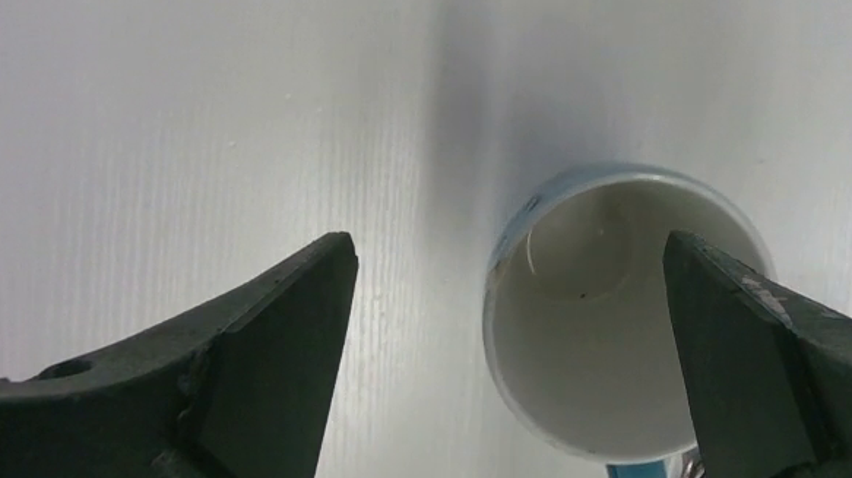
tool tip to the mug at (582, 357), distance please
0.101 meters

